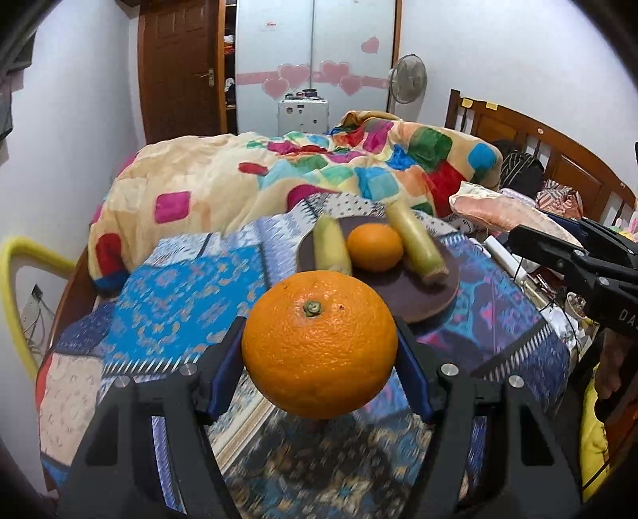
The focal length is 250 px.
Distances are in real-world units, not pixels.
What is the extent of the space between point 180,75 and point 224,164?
2.15 meters

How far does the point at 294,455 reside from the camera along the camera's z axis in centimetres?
13.2

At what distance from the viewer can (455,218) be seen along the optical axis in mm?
651

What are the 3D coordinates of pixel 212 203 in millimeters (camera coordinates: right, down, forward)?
(-229, -116, 480)

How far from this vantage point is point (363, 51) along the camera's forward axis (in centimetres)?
153.2

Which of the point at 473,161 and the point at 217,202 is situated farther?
the point at 473,161

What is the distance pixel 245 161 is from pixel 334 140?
54.8cm

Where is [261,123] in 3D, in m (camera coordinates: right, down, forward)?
(-0.478, -1.096, 1.759)

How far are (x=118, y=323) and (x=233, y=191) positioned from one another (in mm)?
376

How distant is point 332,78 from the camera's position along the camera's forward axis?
1662mm

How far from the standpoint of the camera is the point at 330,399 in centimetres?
7.4

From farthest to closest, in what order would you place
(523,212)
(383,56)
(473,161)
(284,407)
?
(383,56) → (473,161) → (523,212) → (284,407)

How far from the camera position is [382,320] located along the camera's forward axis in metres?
0.09

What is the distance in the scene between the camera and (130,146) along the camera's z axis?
66.61 inches

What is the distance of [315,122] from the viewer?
60.59 inches

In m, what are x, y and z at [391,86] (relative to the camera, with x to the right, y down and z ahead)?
(0.506, -1.209, 1.369)

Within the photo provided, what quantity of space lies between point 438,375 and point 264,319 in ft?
0.22

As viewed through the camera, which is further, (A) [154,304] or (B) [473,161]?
(B) [473,161]

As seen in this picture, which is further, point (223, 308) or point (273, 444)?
point (223, 308)

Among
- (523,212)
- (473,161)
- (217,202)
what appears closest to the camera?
(523,212)

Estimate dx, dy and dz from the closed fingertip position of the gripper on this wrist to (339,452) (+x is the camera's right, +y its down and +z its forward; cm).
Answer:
(1.4, 10.5, 0.4)

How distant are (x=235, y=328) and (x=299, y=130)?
173.5 centimetres

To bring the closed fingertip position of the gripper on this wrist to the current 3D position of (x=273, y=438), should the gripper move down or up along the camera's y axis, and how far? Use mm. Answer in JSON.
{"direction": "down", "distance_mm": 99}

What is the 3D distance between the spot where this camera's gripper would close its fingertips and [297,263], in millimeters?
142

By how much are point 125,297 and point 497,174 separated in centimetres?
96.9

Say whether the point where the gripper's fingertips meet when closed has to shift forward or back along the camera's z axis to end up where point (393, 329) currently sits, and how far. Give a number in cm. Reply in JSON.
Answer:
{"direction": "back", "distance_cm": 3.8}

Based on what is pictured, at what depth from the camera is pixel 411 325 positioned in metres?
0.22
